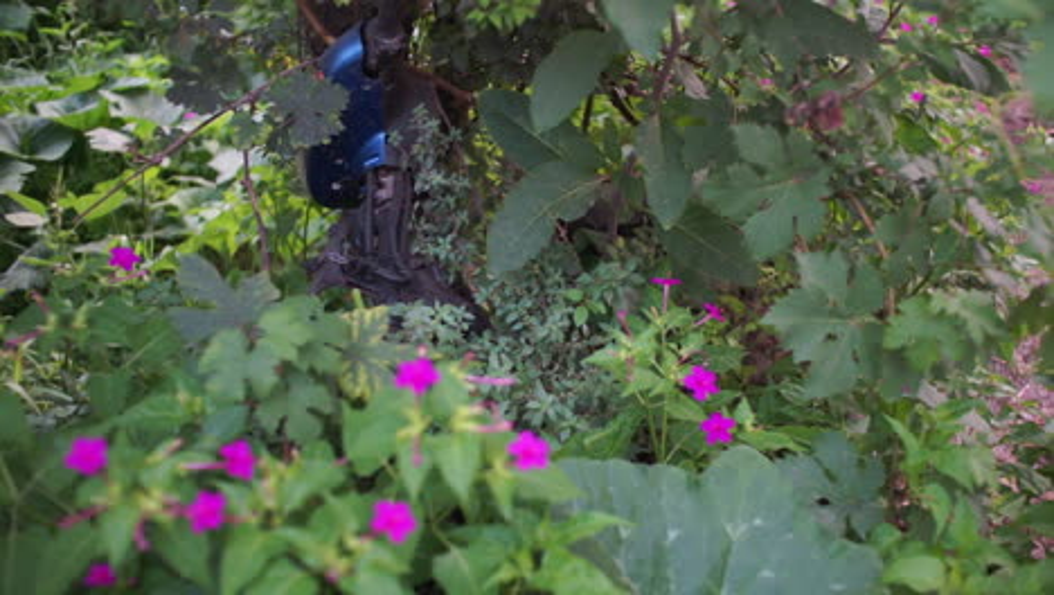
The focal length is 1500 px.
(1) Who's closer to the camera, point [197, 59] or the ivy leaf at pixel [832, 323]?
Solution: the ivy leaf at pixel [832, 323]
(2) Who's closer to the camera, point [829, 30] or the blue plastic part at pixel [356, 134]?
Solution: point [829, 30]
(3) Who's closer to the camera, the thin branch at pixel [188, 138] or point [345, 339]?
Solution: point [345, 339]
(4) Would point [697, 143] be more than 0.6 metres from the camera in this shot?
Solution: yes
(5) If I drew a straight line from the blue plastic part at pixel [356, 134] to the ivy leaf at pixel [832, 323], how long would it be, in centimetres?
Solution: approx. 53.2 centimetres
